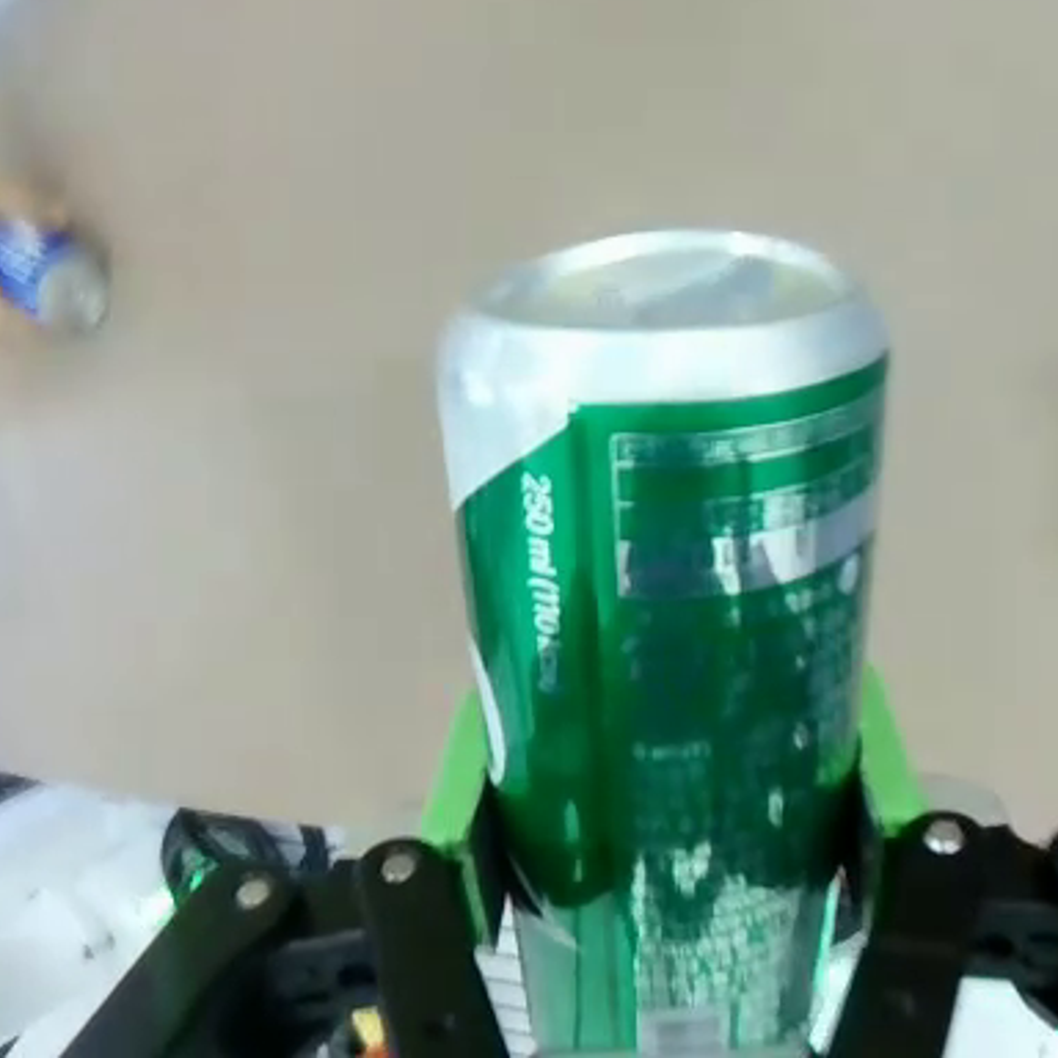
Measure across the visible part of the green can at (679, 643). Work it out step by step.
Real size ≈ 5.1 cm
Endpoints: (472, 643), (863, 643)
Size in pixels = 863 - 472 = 391 px
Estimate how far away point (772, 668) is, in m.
0.116
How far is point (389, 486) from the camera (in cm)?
49.0
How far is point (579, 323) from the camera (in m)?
0.110
